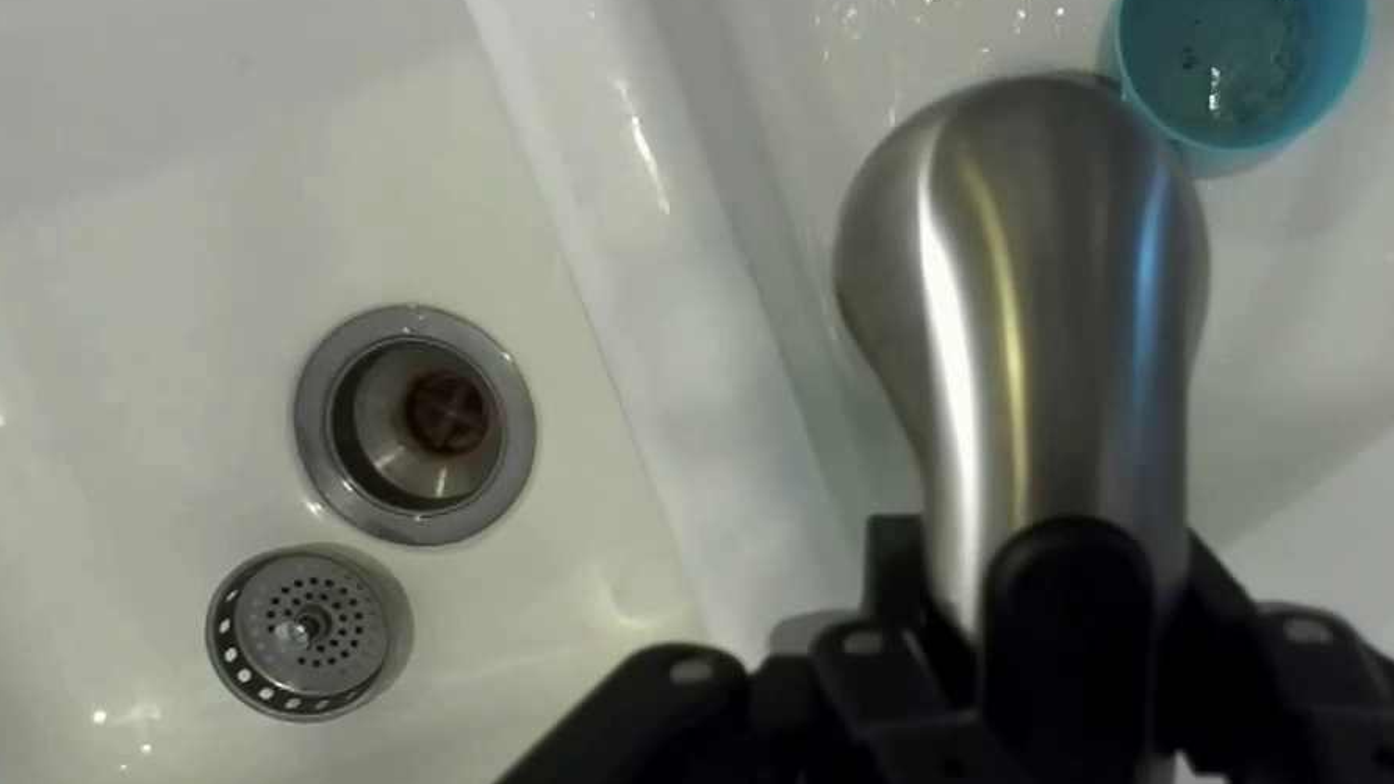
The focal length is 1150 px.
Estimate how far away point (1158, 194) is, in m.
0.147
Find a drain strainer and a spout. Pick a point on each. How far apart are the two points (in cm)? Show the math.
Drain strainer: at (302, 632), depth ≈ 53.2 cm
Spout: at (1019, 233), depth ≈ 14.4 cm
Gap in the image plane ≈ 28.6 cm
Depth gap = 53.2 − 14.4 = 38.8 cm
Straight-line distance = √(gap in the image plane² + depth gap²) = √(28.6² + 38.8²) = 48.2 cm
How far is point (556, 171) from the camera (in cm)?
34.8
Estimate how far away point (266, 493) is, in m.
0.541
